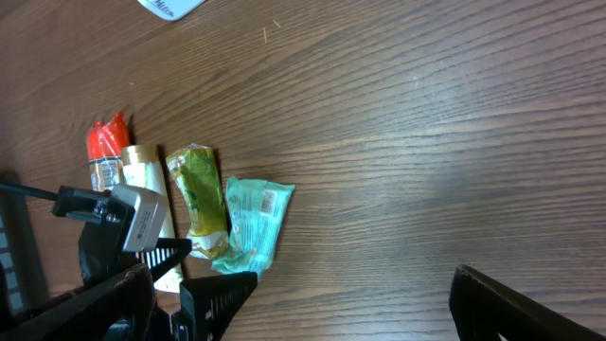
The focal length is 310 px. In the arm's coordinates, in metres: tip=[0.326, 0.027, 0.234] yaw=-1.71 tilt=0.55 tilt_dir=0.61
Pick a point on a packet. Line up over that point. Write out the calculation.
Packet: pixel (192, 166)
Where the gripper would land: (391, 194)
Gap right in the picture ~ -0.231 m
Gap up in the picture ~ 0.027 m
Picture right, in the arm's axes = (cos(yaw), sin(yaw)) = (cos(-1.71), sin(-1.71)) = (-0.139, -0.990)
Picture up, in the arm's axes = (-sin(yaw), cos(yaw)) = (0.990, -0.139)
Move = gap right * picture right + gap up * picture up = -0.231 * (-0.139, -0.990) + 0.027 * (0.990, -0.139) = (0.059, 0.225) m
Goal = tip + move = (0.326, 0.027) + (0.059, 0.225) = (0.385, 0.252) m
Distance to move = sqrt(0.059**2 + 0.225**2) = 0.233 m
Lined up to begin with (within 0.02 m)? 0.233 >= 0.02, so no
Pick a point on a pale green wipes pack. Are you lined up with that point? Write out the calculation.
Pale green wipes pack: pixel (258, 198)
Where the gripper would land: (391, 194)
Gap right in the picture ~ -0.147 m
Gap up in the picture ~ -0.010 m
Picture right, in the arm's axes = (cos(yaw), sin(yaw)) = (cos(-1.71), sin(-1.71)) = (-0.139, -0.990)
Picture up, in the arm's axes = (-sin(yaw), cos(yaw)) = (0.990, -0.139)
Move = gap right * picture right + gap up * picture up = -0.147 * (-0.139, -0.990) + (-0.010) * (0.990, -0.139) = (0.011, 0.147) m
Goal = tip + move = (0.326, 0.027) + (0.011, 0.147) = (0.337, 0.174) m
Distance to move = sqrt(0.011**2 + 0.147**2) = 0.147 m
Lined up (within 0.02 m)? 0.147 >= 0.02, so no
